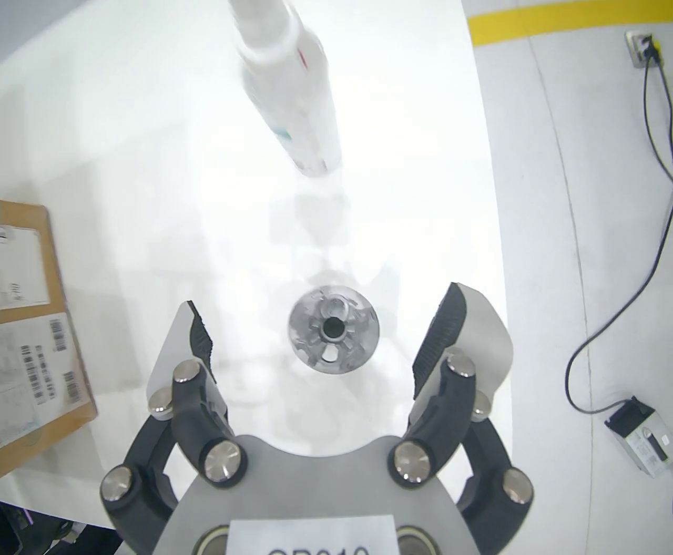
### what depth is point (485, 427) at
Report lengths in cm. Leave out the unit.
7.6

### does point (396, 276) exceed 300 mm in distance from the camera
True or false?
false

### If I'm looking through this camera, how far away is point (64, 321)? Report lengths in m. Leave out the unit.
0.252

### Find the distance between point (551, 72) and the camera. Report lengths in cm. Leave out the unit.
69.5

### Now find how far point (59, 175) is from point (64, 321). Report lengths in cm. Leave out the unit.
15.0

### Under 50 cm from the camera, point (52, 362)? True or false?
true

